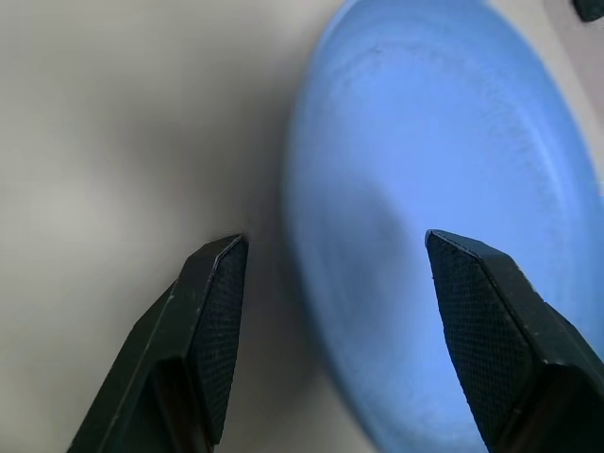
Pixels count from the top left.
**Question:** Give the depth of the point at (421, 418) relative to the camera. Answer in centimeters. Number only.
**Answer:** 11.5

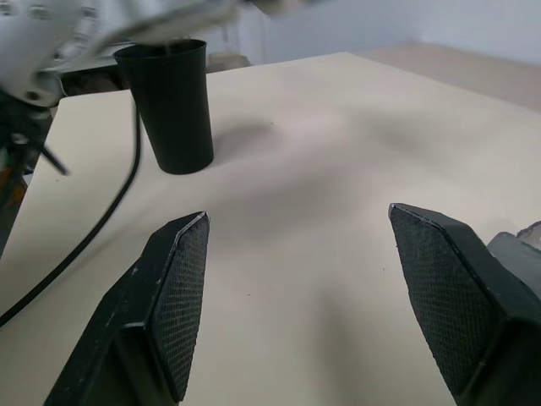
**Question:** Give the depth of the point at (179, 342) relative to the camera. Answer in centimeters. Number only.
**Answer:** 6.9

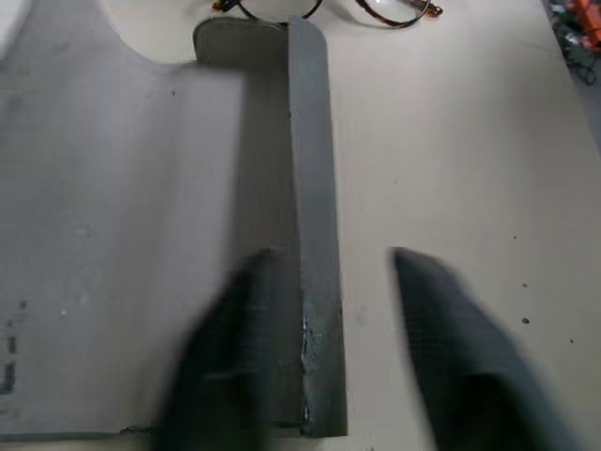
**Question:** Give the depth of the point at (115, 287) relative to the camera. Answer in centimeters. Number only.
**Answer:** 12.0

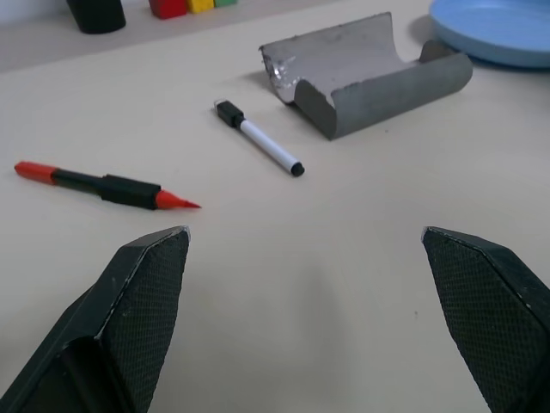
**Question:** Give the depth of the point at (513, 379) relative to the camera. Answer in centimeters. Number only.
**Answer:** 6.4

